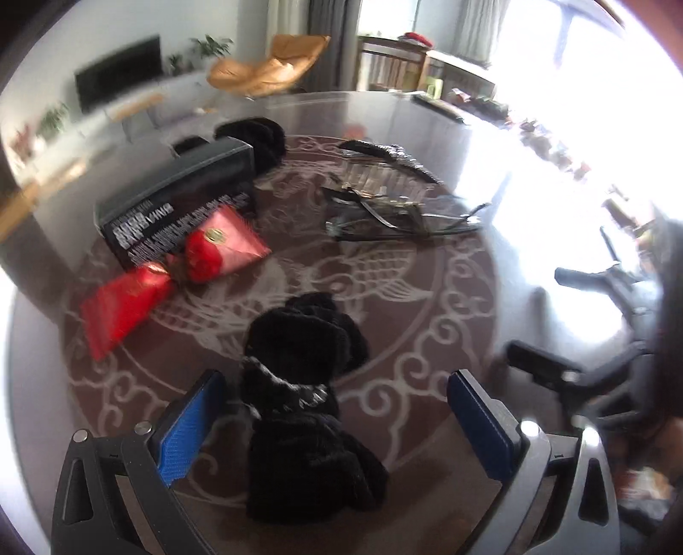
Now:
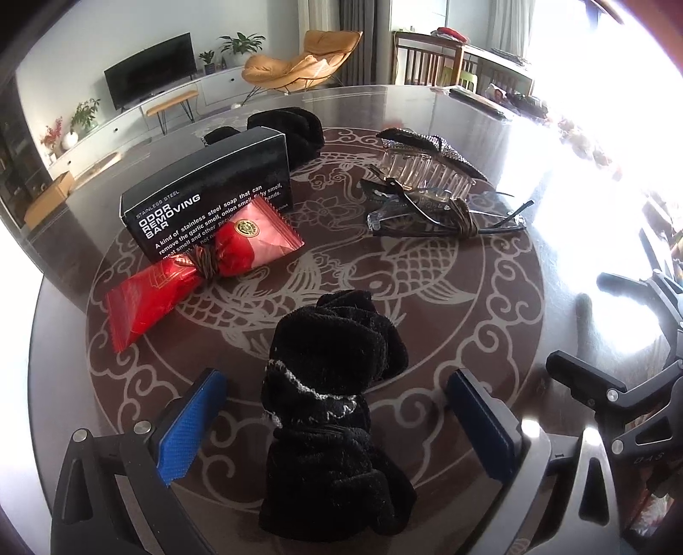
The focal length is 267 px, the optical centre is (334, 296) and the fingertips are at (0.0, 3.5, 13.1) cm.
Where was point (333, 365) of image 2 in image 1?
[302, 358]
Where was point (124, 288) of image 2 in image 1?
[100, 297]
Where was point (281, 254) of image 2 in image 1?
[248, 260]
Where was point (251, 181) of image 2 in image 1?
[218, 190]
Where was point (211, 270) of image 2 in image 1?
[183, 277]
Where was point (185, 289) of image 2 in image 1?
[159, 296]
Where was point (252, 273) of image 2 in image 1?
[221, 279]
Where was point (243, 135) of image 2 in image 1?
[212, 146]
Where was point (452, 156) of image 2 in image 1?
[408, 164]
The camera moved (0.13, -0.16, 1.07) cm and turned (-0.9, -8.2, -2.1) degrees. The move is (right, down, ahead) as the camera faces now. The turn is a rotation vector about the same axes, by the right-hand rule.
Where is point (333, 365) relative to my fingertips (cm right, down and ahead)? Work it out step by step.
Match in image 1: (302, 358)
Lens distortion: small
With the camera's turn undone = (302, 358) rotated by (0.9, 8.2, 2.1) degrees = (338, 353)
Disparity in y = 353 - 365 = -12 px
Pixels from centre = 353 - 296 = 57 px
Depth = (focal length × move down - pixels from centre × move ahead) / disparity = (267 × (-0.16) - 57 × 1.07) / (-12) = (-42.72 - 60.99) / (-12) = -103.71 / (-12) = 8.6 cm
Right of the camera = (x - centre x) × depth / focal length = (333 - 334) × 8.6 / 267 = 0.0 cm
Down from the camera = (y - centre y) × depth / focal length = (365 - 296) × 8.6 / 267 = 2.2 cm
From the fingertips = (right, down, depth) - fingertips = (0.0, 2.2, 8.6) - (0.0, 3.5, 13.1) = (0.0, -1.3, -4.5) cm
Between the fingers? no
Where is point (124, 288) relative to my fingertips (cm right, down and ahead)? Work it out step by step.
Match in image 1: (100, 297)
Lens distortion: too large to triangulate
Depth by eye ≈ 12.2 cm
Right of the camera ≈ -12.6 cm
Down from the camera ≈ -0.5 cm
From the fingertips = (right, down, depth) - fingertips = (-12.6, -0.5, 12.2) - (0.0, 3.5, 13.1) = (-12.6, -4.0, -0.9) cm
Between the fingers? no
